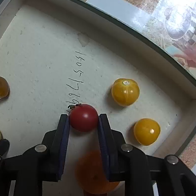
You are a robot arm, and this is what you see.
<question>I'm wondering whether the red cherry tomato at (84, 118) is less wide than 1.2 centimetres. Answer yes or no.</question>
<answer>No</answer>
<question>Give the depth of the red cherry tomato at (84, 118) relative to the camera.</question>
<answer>Maybe 11.3 centimetres.</answer>
